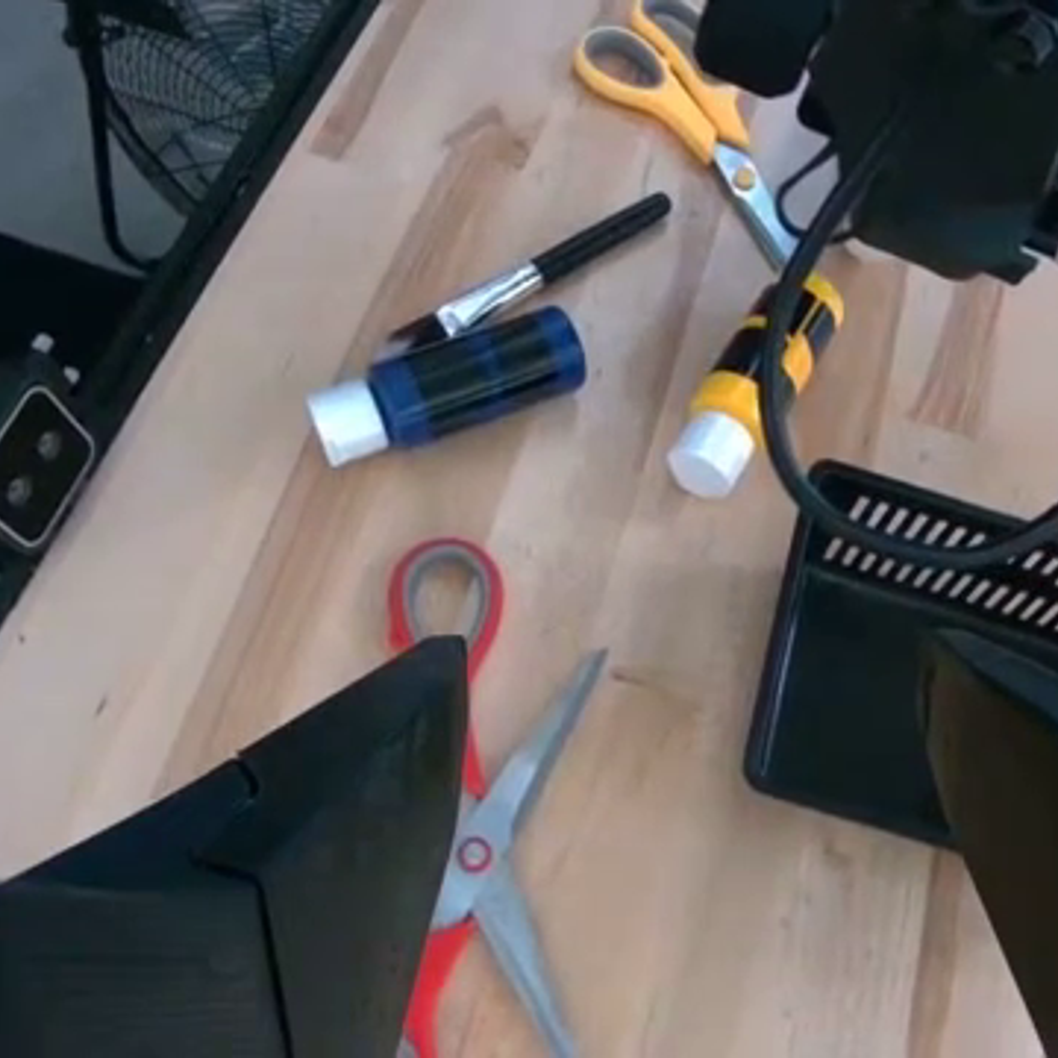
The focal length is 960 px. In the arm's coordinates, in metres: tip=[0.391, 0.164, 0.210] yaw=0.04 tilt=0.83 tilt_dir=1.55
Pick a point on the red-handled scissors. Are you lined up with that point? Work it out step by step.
Red-handled scissors: pixel (477, 900)
Spot straight below the gripper: (613, 896)
Gap right in the image: about -0.042 m
Gap up in the image: about -0.003 m
Image right, in the arm's axes = (cos(yaw), sin(yaw)) = (cos(0.04), sin(0.04)) = (0.999, 0.040)
Image up, in the arm's axes = (-sin(yaw), cos(yaw)) = (-0.040, 0.999)
Move = gap right * image right + gap up * image up = -0.042 * (0.999, 0.040) + (-0.003) * (-0.040, 0.999) = (-0.042, -0.005) m
New position = tip + move = (0.391, 0.164) + (-0.042, -0.005) = (0.349, 0.159) m
Distance to move = sqrt((-0.042)^2 + (-0.005)^2) = 0.042 m
Lined up (within 0.02 m)? 0.042 >= 0.02, so no
